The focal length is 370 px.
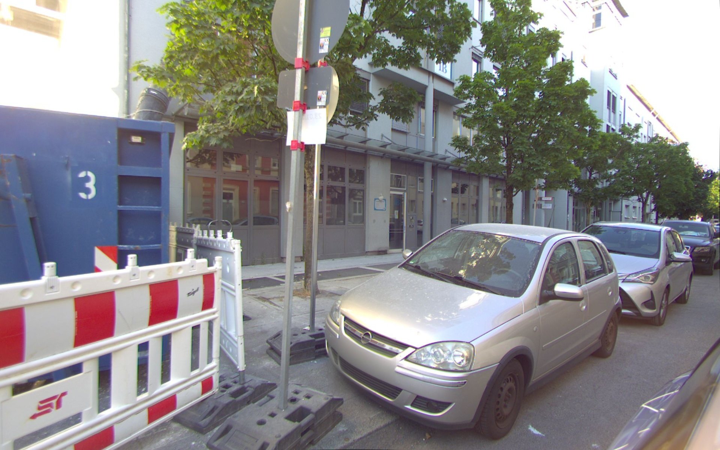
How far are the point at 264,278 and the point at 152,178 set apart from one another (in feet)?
16.6

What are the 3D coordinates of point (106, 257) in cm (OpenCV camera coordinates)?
(-190, 27, 285)

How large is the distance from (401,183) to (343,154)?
18.4 ft

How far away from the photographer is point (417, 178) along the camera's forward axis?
49.2 ft

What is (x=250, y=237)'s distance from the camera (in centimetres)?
1012

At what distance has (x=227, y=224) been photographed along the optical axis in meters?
9.64

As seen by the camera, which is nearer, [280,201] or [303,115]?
[303,115]

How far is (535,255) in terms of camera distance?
3301mm

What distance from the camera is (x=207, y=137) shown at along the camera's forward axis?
205 inches

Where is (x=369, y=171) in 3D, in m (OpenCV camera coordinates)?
(0.49, -1.65, 12.97)

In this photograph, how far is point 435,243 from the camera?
4027mm

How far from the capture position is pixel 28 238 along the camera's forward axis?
2522mm

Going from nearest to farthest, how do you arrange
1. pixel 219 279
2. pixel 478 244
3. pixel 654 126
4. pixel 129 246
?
pixel 129 246 < pixel 478 244 < pixel 219 279 < pixel 654 126

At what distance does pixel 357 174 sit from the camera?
533 inches

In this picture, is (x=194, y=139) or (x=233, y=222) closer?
(x=194, y=139)

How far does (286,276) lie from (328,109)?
6350 millimetres

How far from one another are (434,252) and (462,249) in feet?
0.93

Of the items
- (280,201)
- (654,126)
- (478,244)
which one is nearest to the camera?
(478,244)

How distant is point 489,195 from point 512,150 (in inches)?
353

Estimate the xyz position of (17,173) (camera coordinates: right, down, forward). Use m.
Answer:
(-2.24, -0.30, 2.46)

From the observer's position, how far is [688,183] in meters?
28.4

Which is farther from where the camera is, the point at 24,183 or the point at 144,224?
the point at 144,224

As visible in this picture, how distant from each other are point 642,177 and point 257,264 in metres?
26.9
